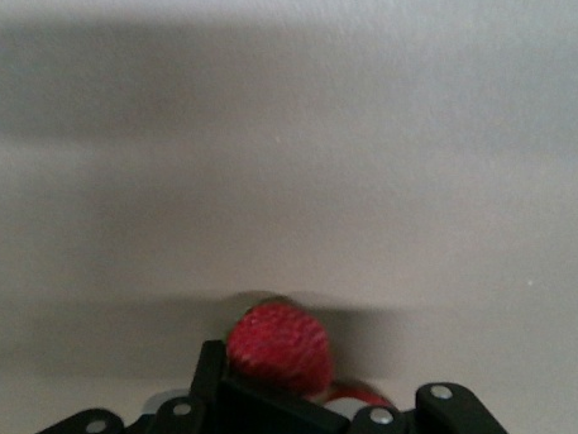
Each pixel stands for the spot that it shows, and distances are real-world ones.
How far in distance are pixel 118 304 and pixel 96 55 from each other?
75 millimetres

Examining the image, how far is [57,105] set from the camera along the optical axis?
0.409 ft

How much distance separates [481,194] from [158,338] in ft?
0.355

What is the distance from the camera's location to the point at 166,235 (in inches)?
5.61

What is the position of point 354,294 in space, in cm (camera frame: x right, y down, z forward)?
(2.0, 2.4, 15.5)

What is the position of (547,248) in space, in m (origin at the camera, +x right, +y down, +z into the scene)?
(0.078, 0.009, 0.154)

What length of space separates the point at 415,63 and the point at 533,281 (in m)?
0.080

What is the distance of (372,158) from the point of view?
13.7cm

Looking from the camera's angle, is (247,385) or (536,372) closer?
(247,385)

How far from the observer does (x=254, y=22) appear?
0.394 feet

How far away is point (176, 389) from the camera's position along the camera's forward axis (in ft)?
0.543

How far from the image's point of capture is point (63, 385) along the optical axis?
0.531ft

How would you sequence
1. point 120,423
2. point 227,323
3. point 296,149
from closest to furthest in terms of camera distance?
point 120,423
point 296,149
point 227,323

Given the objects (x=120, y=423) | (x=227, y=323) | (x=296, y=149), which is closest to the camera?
(x=120, y=423)

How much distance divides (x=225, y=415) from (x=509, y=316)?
0.311 feet

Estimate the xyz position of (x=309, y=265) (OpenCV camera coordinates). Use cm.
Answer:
(0.6, 1.4, 15.0)

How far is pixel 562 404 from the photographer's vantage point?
180 mm

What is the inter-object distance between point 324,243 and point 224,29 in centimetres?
6.7

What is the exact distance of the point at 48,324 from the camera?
152 mm

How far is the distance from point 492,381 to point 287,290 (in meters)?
0.080

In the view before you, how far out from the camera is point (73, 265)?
0.144 m

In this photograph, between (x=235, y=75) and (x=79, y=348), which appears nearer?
(x=235, y=75)
